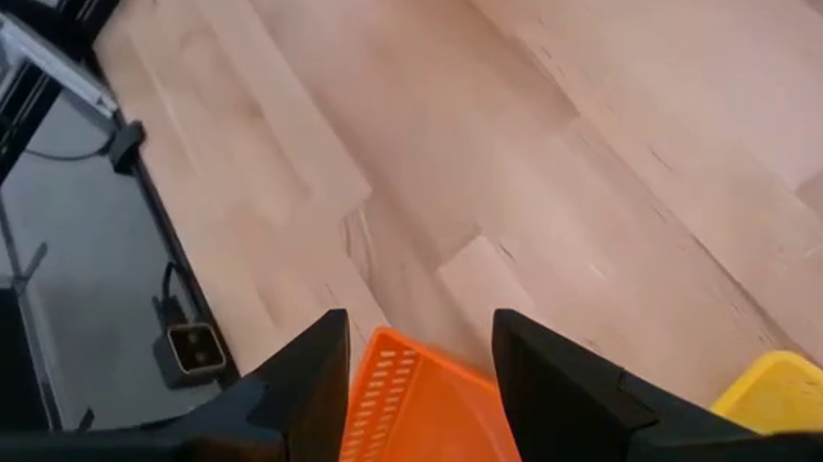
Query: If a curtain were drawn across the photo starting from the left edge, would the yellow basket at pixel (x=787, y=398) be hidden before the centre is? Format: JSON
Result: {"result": "no"}
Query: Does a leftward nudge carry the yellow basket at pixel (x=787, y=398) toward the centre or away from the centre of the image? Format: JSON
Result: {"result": "toward the centre"}
